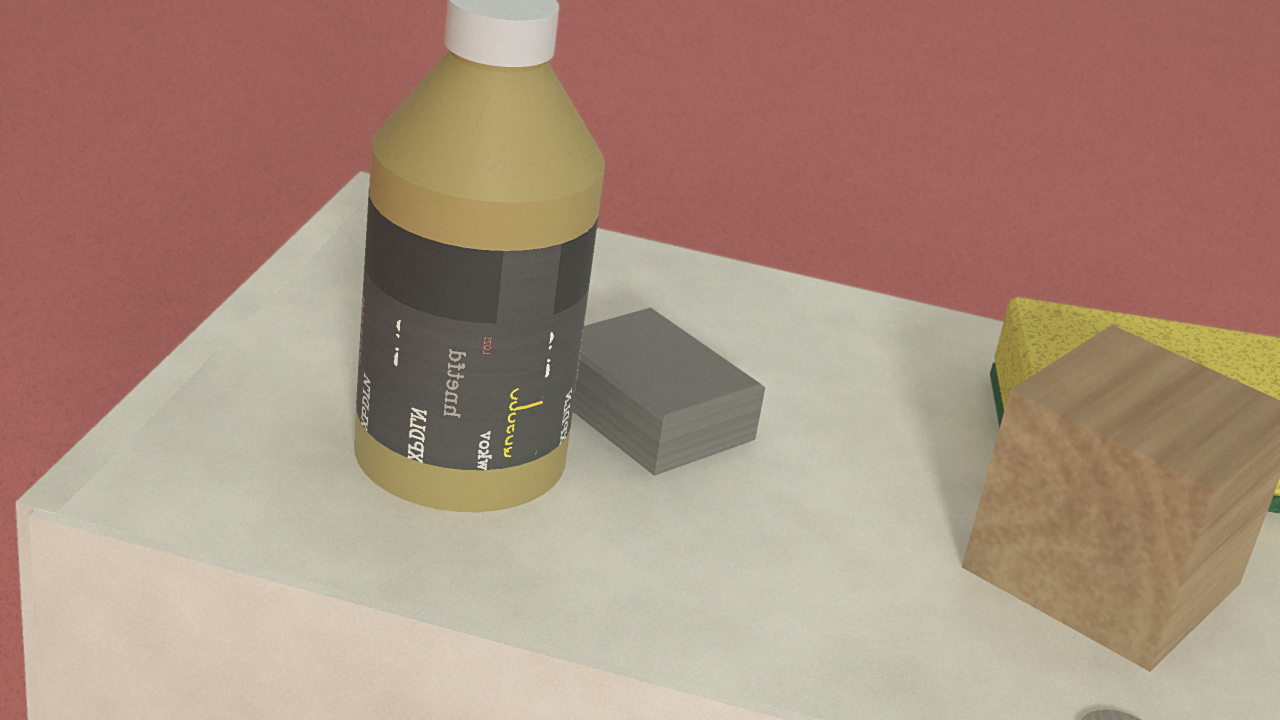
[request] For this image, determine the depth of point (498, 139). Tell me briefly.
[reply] I'd say 469 millimetres.
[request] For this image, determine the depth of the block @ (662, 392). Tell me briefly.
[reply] I'd say 548 millimetres.
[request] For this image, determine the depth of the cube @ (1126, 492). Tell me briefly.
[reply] I'd say 482 millimetres.
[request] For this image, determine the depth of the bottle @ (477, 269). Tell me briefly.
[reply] I'd say 478 millimetres.
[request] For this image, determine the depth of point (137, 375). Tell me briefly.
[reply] I'd say 1436 millimetres.
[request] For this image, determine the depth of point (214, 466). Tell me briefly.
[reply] I'd say 522 millimetres.
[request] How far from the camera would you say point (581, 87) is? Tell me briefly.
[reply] Roughly 2113 millimetres from the viewpoint.
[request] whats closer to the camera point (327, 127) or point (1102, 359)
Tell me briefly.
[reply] Point (1102, 359) is nearer.
